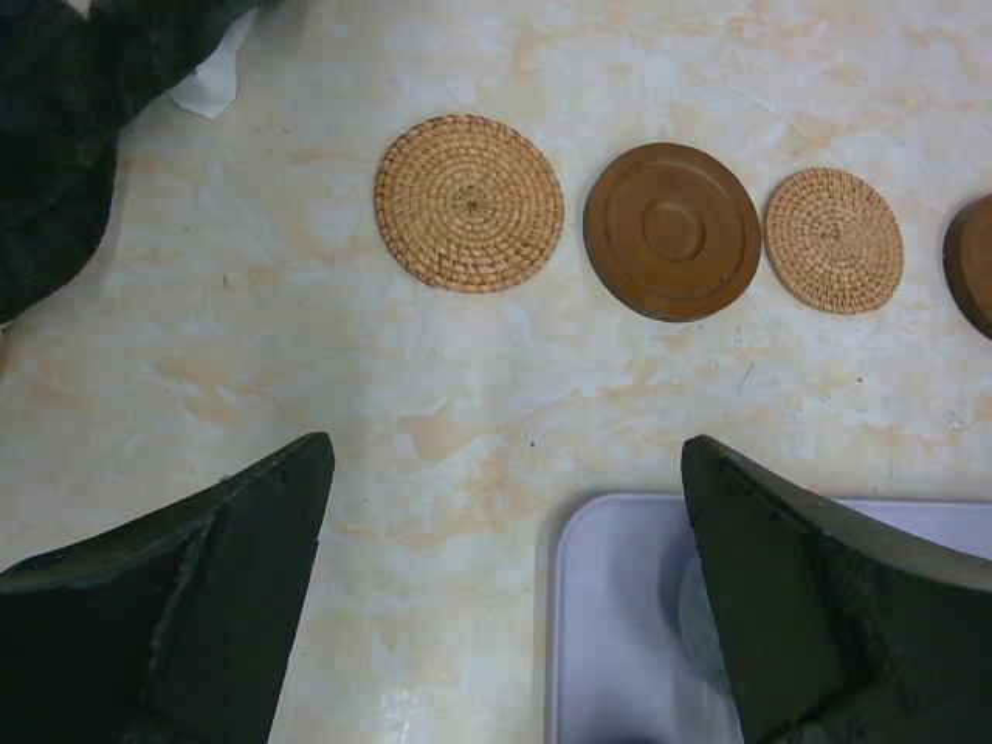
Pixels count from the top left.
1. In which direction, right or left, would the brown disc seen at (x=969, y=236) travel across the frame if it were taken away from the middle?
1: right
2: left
1
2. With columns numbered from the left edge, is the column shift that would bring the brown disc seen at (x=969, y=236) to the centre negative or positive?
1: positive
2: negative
2
